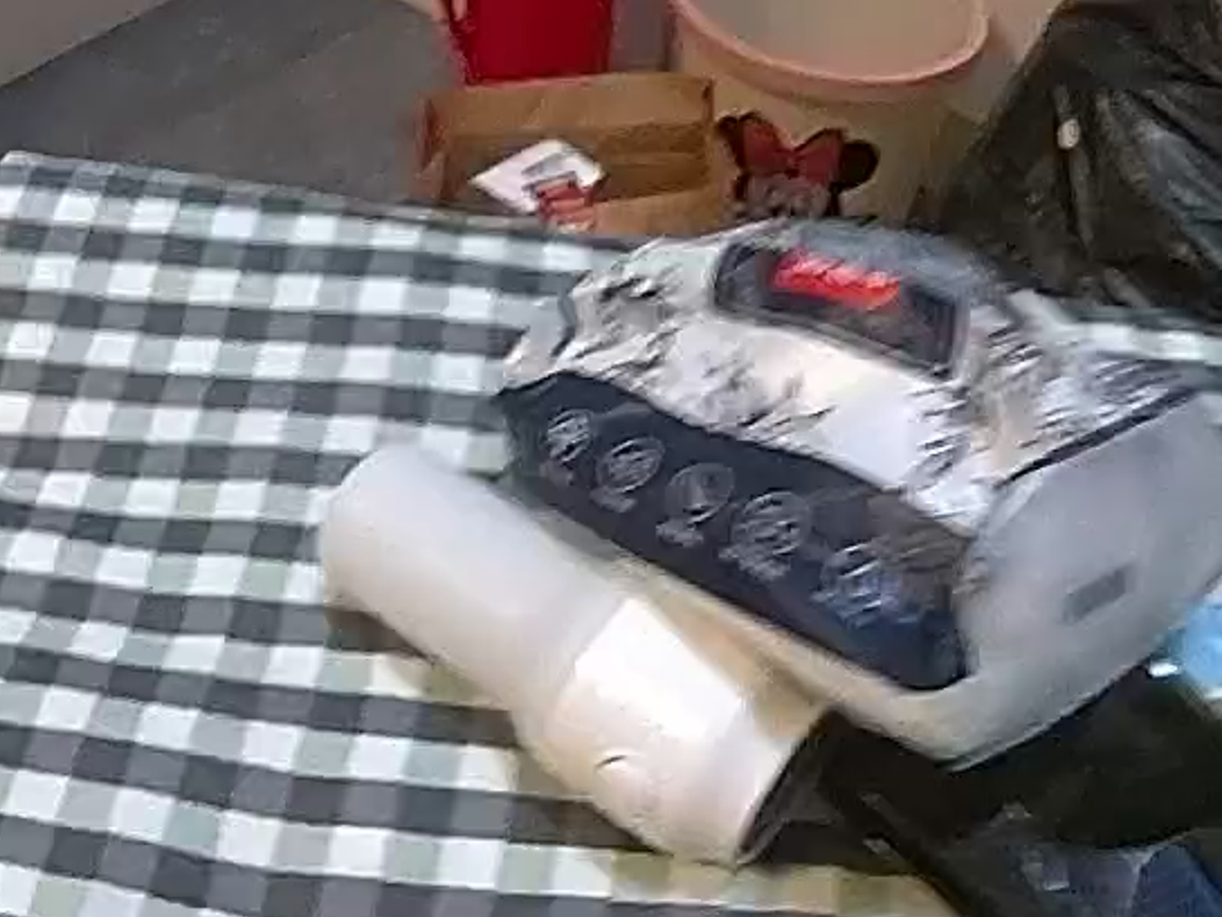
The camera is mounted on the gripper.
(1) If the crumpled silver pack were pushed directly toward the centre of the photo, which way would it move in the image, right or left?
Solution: Left
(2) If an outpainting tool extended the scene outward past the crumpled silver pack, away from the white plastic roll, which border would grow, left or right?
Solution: Right
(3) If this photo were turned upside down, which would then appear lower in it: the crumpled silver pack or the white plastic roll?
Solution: The crumpled silver pack
